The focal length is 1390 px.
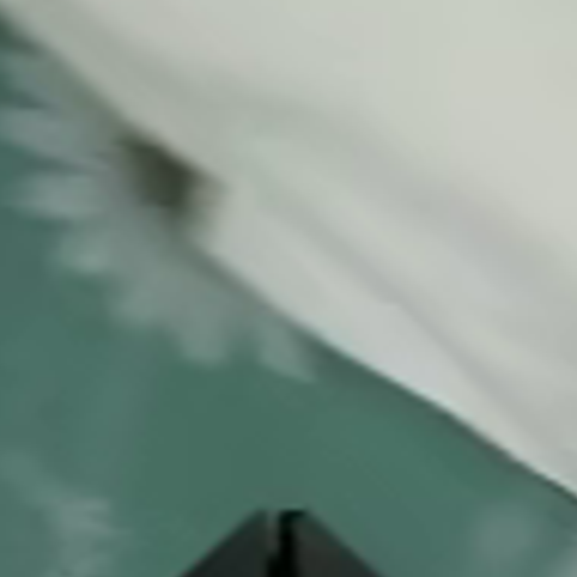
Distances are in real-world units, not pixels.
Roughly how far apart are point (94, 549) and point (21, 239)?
0.112 m

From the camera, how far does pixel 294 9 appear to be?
1.307 feet

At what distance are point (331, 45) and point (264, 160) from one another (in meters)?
0.040

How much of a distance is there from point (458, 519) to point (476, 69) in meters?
0.141

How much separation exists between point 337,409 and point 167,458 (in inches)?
2.45

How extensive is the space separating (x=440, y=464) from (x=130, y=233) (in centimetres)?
12.0

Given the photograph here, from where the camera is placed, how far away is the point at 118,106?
0.420 metres

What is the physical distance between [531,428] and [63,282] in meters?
0.154

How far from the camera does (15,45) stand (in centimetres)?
42.2

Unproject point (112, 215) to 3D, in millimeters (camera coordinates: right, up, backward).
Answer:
(-55, 23, -432)

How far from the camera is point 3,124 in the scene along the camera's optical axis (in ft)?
1.419

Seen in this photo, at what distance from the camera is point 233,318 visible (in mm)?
434

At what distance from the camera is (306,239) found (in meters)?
0.418

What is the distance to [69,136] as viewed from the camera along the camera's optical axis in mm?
427

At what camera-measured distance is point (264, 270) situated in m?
0.426

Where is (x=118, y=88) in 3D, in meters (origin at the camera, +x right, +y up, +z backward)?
(-0.051, 0.060, -0.417)

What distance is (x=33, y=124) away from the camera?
43.0 centimetres

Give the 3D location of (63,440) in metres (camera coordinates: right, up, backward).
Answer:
(-0.075, -0.051, -0.466)
